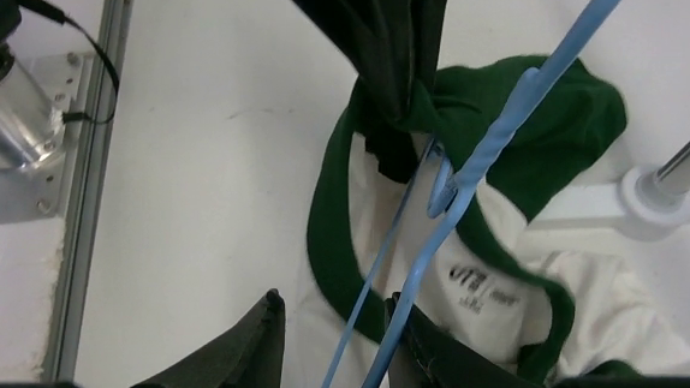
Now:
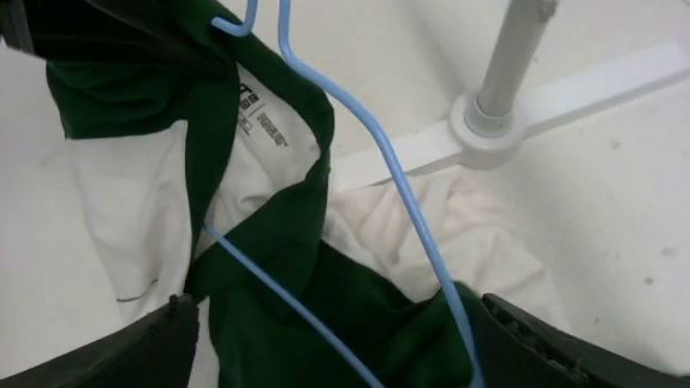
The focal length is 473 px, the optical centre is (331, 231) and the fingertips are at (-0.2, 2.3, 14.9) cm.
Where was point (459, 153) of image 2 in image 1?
[622, 216]
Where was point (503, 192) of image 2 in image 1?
[652, 265]
